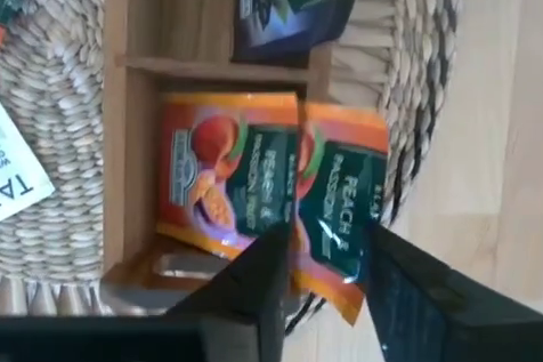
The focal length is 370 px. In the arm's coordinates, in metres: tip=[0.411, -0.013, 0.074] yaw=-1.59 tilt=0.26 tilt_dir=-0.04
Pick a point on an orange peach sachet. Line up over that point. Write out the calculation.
Orange peach sachet: pixel (333, 210)
Where the gripper would land: (321, 246)
Gap right in the picture ≈ 0.003 m
Gap up in the picture ≈ 0.011 m
Picture right, in the arm's axes = (cos(yaw), sin(yaw)) = (cos(-1.59), sin(-1.59)) = (-0.019, -1.000)
Picture up, in the arm's axes = (-sin(yaw), cos(yaw)) = (1.000, -0.019)
Move = gap right × picture right + gap up × picture up = 0.003 × (-0.019, -1.000) + 0.011 × (1.000, -0.019) = (0.011, -0.003) m
Target = tip + move = (0.411, -0.013) + (0.011, -0.003) = (0.422, -0.016) m
Length of the move = √(0.011² + (-0.003)²) = 0.011 m
Lined up already (within 0.02 m)? 0.011 < 0.02, so yes
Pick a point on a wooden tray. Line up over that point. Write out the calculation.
Wooden tray: pixel (116, 149)
Where the gripper would land: (321, 246)
Gap right in the picture ≈ -0.074 m
Gap up in the picture ≈ 0.029 m
Picture right, in the arm's axes = (cos(yaw), sin(yaw)) = (cos(-1.59), sin(-1.59)) = (-0.019, -1.000)
Picture up, in the arm's axes = (-sin(yaw), cos(yaw)) = (1.000, -0.019)
Move = gap right × picture right + gap up × picture up = -0.074 × (-0.019, -1.000) + 0.029 × (1.000, -0.019) = (0.030, 0.073) m
Target = tip + move = (0.411, -0.013) + (0.030, 0.073) = (0.441, 0.060) m
Length of the move = √(0.030² + 0.073²) = 0.079 m
Lined up already (within 0.02 m)? 0.079 ≥ 0.02, so no
